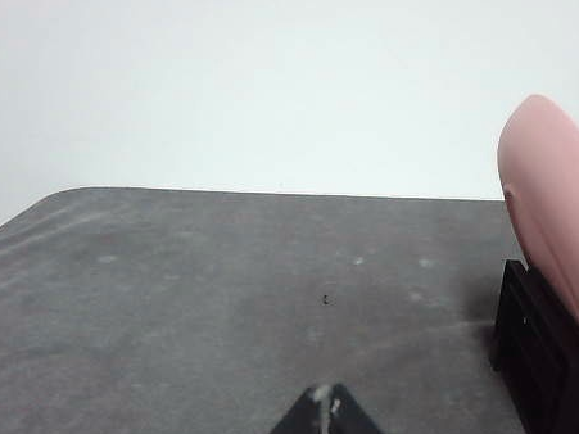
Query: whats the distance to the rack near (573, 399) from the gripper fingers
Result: It's 20.0 cm.
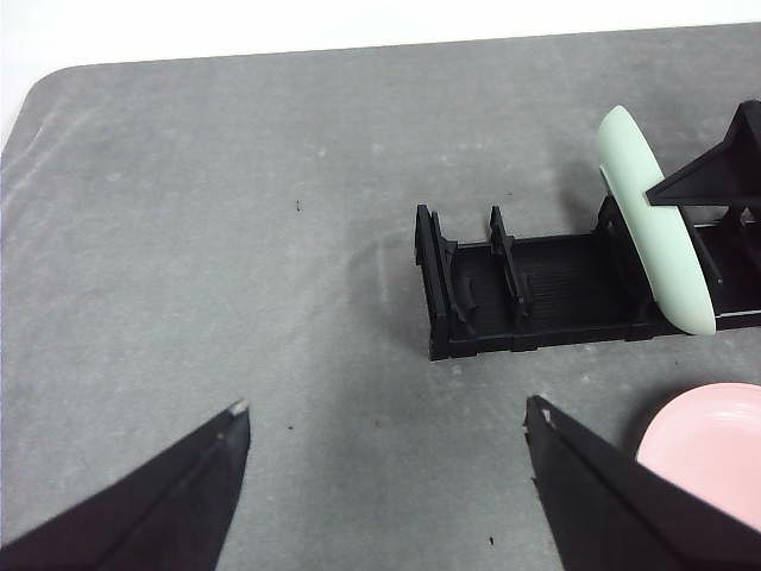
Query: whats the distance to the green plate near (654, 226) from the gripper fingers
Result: It's 30.8 cm.
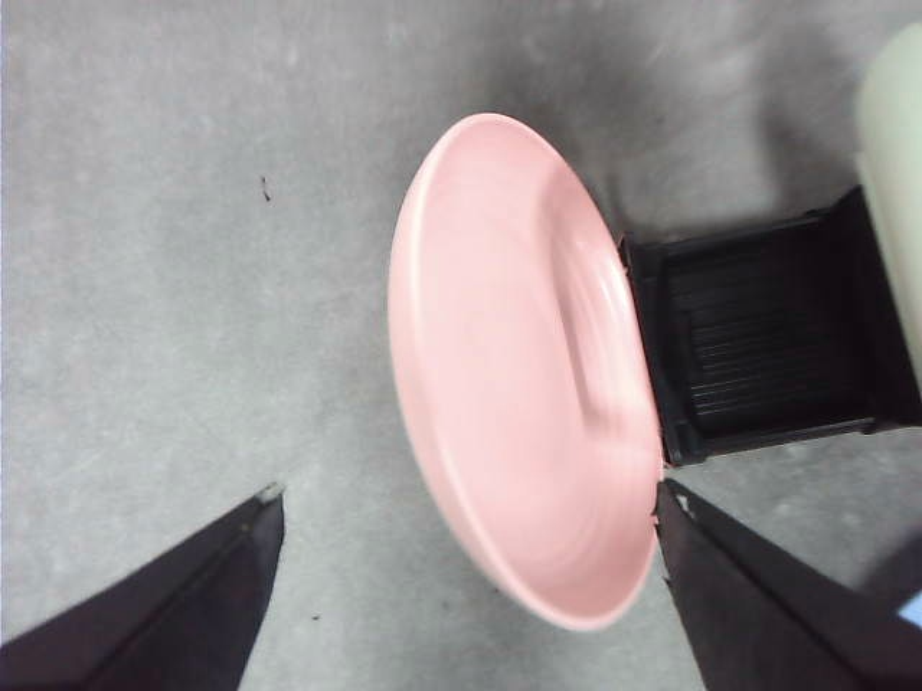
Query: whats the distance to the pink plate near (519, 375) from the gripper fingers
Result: It's 15.0 cm.
